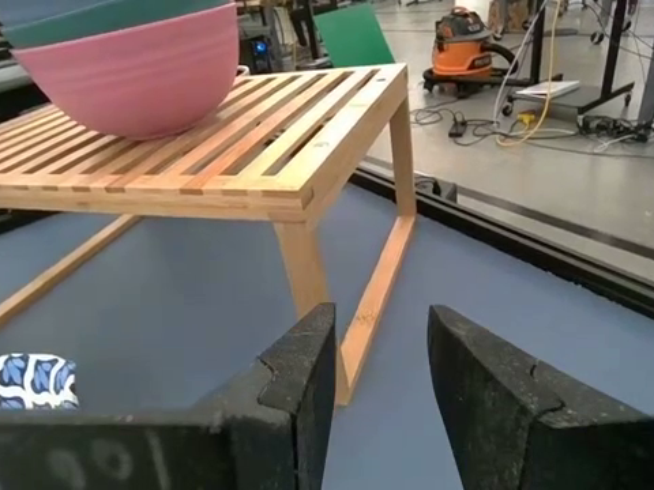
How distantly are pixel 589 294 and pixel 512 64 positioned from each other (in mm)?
2837

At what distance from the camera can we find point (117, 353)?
39.1cm

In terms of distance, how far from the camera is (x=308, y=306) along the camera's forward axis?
0.858 feet

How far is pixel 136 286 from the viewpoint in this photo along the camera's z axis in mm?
477

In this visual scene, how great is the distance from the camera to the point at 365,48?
3.308 m

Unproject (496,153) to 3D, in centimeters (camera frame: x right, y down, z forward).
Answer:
(92.9, -50.3, 236.5)

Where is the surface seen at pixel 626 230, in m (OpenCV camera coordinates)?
(1.137, -0.054, 1.617)

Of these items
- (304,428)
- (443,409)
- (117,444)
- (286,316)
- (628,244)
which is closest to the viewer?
(117,444)

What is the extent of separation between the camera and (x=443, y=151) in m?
2.492

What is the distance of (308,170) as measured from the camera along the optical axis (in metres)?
0.234

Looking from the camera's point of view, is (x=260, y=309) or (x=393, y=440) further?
(x=260, y=309)

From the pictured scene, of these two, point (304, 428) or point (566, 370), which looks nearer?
point (304, 428)

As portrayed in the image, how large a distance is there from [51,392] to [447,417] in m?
0.329

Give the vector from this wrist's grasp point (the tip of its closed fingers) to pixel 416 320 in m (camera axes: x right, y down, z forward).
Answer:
(0.061, 0.045, 0.259)

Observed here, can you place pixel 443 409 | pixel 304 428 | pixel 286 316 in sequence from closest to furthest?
pixel 304 428 < pixel 443 409 < pixel 286 316

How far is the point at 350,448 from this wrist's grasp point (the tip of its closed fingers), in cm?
20.3

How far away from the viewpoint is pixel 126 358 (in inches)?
15.13

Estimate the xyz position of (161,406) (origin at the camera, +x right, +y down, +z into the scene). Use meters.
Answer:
(-0.124, 0.121, 0.332)

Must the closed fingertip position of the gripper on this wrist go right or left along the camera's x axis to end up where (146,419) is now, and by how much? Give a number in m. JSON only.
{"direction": "left", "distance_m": 0.029}

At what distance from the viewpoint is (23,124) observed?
1.429ft

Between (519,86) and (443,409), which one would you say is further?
(519,86)

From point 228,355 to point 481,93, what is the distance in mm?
3262

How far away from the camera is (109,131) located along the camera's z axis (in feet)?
1.016

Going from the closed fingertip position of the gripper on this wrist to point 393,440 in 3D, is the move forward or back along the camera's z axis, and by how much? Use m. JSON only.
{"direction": "forward", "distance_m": 0.170}

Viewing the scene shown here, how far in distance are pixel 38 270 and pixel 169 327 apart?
0.247 m

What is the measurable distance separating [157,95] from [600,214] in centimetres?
189.5

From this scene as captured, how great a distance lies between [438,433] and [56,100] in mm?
331
